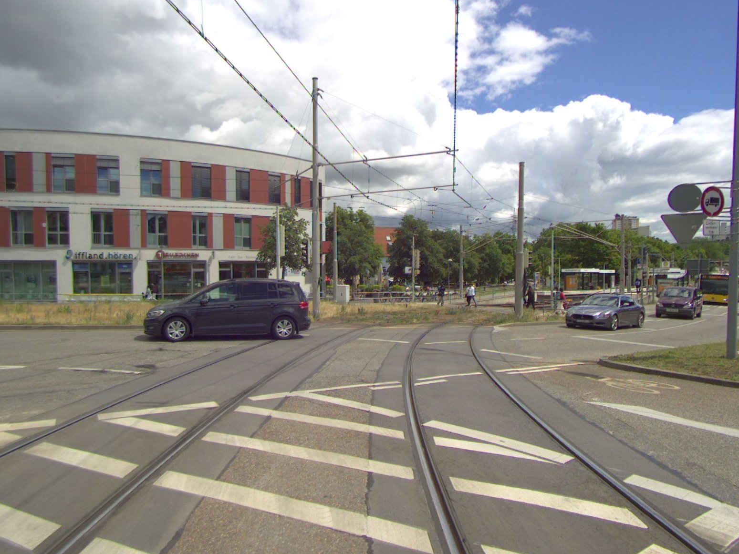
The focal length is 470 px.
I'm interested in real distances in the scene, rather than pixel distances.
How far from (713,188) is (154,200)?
3657cm

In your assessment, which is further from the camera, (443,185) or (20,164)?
(20,164)

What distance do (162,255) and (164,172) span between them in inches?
256

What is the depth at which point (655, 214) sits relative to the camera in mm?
10820

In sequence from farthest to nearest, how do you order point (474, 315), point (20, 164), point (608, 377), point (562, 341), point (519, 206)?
point (20, 164) → point (474, 315) → point (519, 206) → point (562, 341) → point (608, 377)

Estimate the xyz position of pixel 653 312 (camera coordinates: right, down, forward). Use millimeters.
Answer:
(17591, 2142, 30455)

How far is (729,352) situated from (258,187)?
3697 centimetres

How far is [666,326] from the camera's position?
2211 cm

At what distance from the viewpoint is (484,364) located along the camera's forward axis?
9.41 metres

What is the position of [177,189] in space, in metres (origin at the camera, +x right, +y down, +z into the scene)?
(-15.79, -6.91, 37.71)

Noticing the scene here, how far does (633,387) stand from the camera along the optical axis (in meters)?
7.78

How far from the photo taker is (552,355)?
11.4m

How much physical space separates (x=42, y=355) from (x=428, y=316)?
17.1 metres

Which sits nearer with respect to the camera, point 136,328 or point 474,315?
point 136,328

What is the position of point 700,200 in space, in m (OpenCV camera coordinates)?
(6.62, -1.48, 9.89)

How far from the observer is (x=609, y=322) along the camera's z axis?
19.8 m

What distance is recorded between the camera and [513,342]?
13780mm

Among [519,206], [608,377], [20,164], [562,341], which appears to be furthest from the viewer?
[20,164]

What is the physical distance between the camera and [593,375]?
28.7 ft

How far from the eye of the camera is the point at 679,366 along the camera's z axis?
9.14 metres

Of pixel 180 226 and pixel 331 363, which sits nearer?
pixel 331 363

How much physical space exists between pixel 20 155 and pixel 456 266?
144 feet

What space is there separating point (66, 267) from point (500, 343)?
113ft
